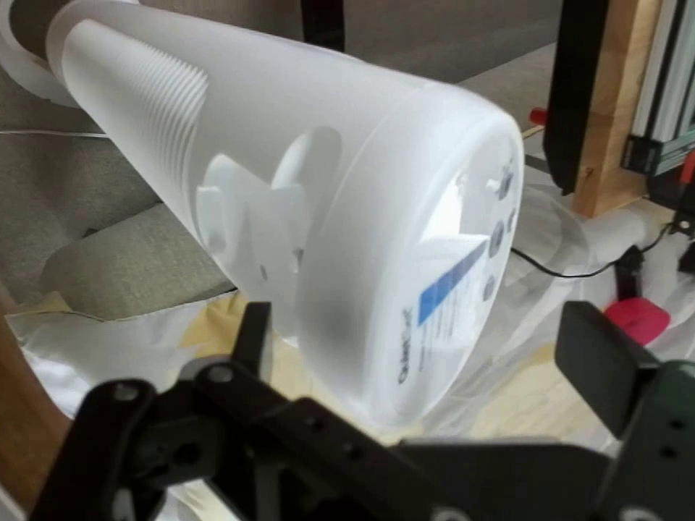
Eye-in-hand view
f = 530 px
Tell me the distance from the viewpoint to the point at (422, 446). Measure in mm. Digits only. 96
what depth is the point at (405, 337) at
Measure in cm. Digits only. 16.1
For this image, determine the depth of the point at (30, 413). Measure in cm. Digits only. 113.3
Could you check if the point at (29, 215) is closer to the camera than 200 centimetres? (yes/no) yes
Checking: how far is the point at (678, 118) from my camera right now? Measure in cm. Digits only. 54.3
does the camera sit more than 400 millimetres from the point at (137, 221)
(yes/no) yes
